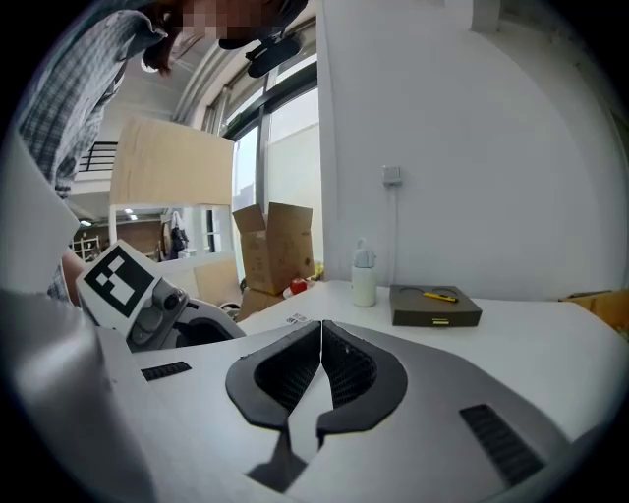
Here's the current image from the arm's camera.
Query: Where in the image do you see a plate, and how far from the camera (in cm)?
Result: I can't see the plate here.
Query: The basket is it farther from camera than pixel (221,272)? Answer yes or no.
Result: This photo doesn't show any basket.
